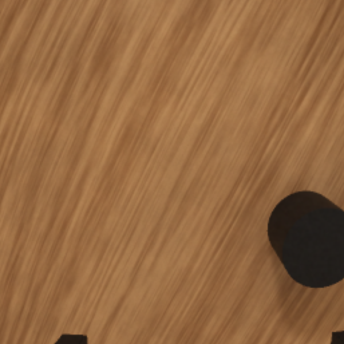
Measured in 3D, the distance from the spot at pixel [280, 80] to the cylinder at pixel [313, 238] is 10.6 centimetres.
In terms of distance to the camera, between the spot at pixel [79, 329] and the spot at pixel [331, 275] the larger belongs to the spot at pixel [79, 329].
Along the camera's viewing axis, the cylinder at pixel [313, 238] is 25.2 centimetres out.
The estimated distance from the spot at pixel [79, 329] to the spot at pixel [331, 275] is 19.2 centimetres.
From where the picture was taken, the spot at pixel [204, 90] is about 28.1 centimetres away.
